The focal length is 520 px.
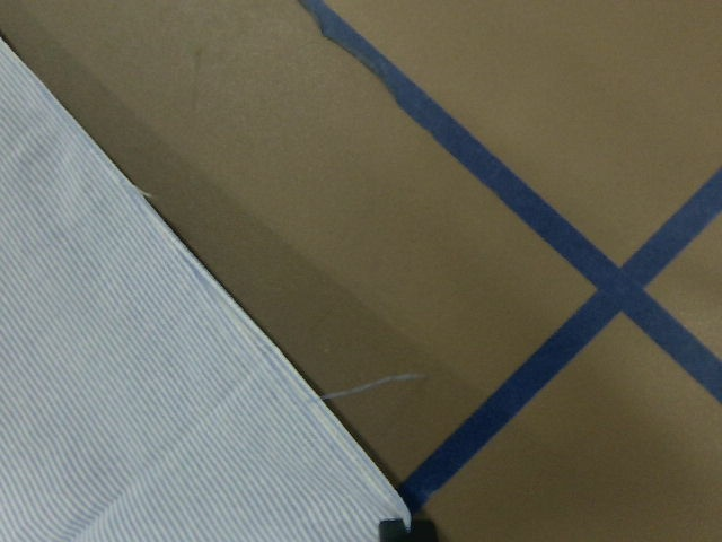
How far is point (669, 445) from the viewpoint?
0.17m

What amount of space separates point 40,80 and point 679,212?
0.26 m

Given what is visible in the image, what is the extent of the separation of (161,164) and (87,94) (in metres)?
0.05

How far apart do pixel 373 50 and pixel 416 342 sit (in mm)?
111

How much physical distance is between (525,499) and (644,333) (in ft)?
0.23

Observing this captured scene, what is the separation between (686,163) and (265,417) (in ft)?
0.56

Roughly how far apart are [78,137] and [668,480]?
9.94 inches

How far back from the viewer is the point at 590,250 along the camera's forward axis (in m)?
0.18

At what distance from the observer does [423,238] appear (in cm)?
18.9

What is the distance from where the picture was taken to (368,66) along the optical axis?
0.20 meters

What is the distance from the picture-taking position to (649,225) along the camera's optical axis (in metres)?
0.18

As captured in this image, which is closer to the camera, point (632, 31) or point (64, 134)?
point (632, 31)

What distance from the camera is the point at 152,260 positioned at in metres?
0.20

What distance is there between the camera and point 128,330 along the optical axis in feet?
0.66

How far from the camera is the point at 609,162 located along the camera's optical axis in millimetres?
181

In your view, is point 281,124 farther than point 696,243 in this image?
Yes

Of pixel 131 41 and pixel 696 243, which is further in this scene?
pixel 131 41

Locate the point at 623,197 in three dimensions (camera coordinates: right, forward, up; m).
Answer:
(0.090, 0.179, 0.025)

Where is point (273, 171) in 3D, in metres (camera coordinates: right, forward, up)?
(-0.034, 0.200, 0.038)

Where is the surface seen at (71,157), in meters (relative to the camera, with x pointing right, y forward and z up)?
(-0.119, 0.213, 0.046)

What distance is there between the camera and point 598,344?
0.18 m
